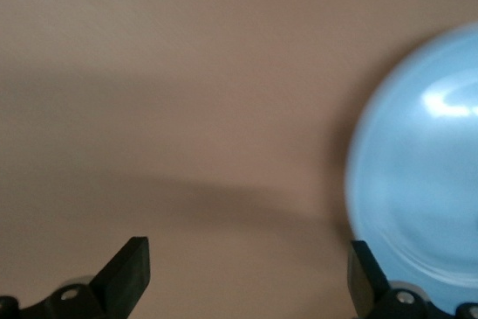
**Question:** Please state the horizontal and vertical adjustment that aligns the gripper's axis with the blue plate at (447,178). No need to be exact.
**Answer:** right 13 cm, up 2 cm

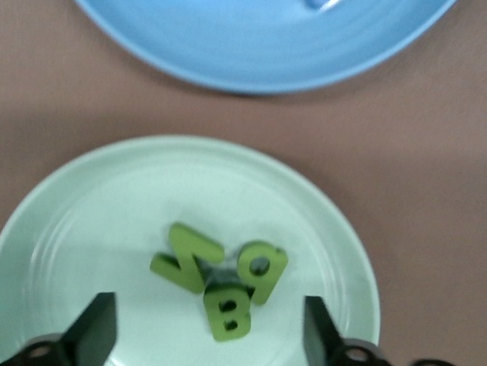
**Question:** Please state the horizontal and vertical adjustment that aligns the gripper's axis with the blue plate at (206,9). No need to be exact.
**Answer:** left 0 cm, up 14 cm

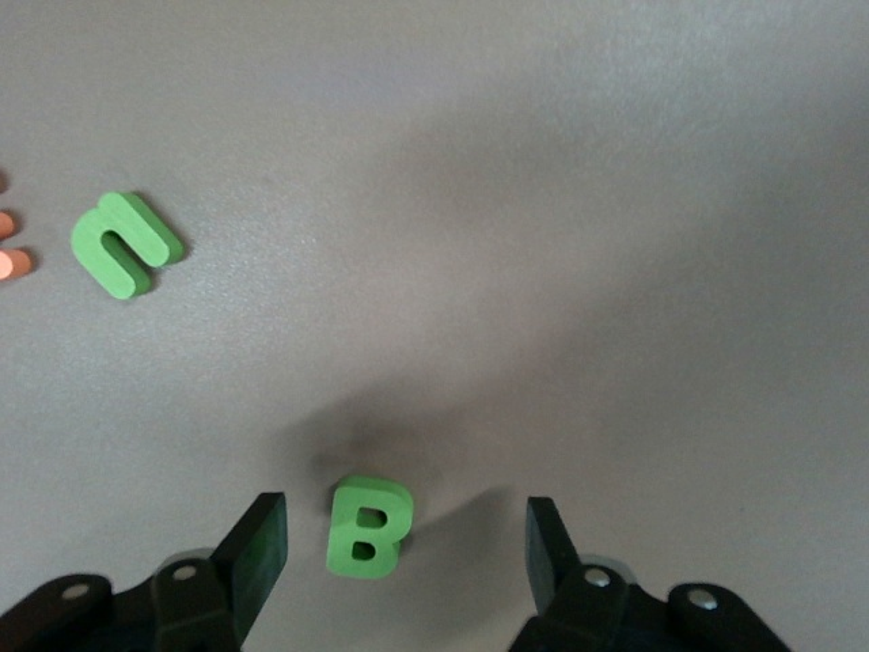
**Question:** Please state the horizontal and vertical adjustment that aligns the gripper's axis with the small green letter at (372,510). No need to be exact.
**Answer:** left 1 cm, up 0 cm

